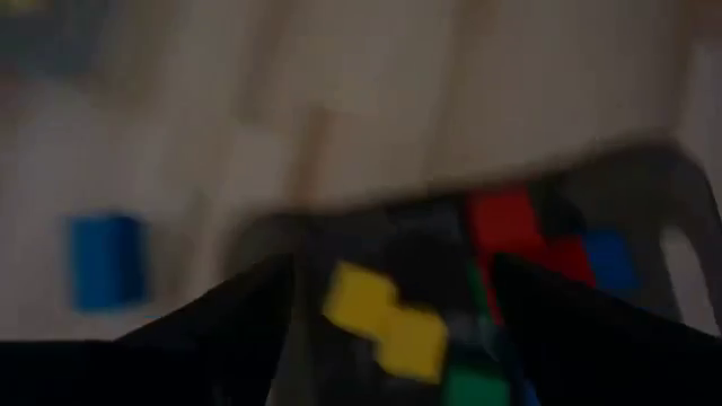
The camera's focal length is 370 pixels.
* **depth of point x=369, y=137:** 235 mm
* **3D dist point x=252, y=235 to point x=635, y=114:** 249 mm
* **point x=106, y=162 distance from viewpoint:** 255 mm
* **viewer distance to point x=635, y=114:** 217 mm
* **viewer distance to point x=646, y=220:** 211 mm
